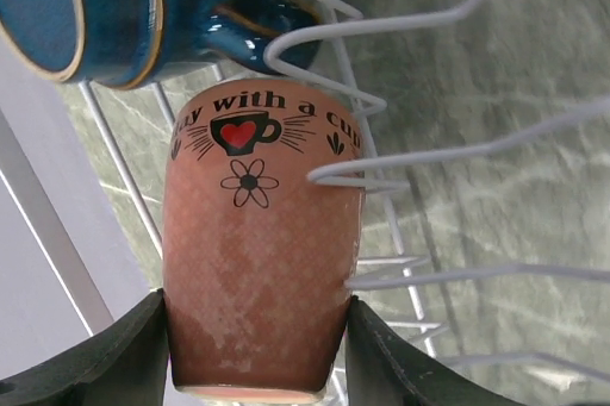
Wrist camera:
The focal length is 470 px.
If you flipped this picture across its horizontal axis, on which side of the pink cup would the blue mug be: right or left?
left
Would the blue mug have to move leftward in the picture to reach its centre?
no
